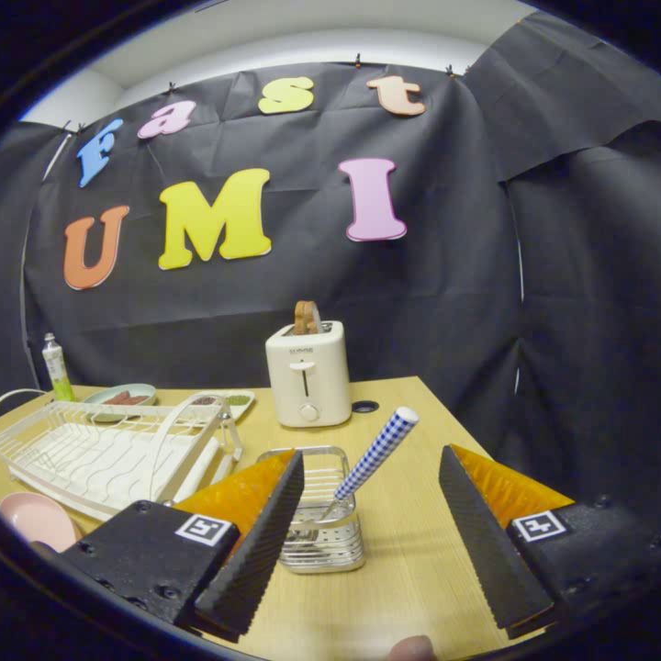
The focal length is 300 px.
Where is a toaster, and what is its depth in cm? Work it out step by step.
Position in the image: (308, 375)
Edge pixels: (269, 379), (347, 371)
Span in pixels = √((347 − 269)² + (379 − 371)²) = 78 px
True span ≈ 12.2 cm
Depth = focal length × true span ÷ span in pixels = 300 × 12.2 ÷ 78 = 46.9 cm
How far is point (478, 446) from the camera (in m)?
0.356
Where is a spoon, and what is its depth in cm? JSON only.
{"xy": [373, 455], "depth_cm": 15.3}
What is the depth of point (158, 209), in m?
0.625
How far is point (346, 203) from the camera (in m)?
0.742
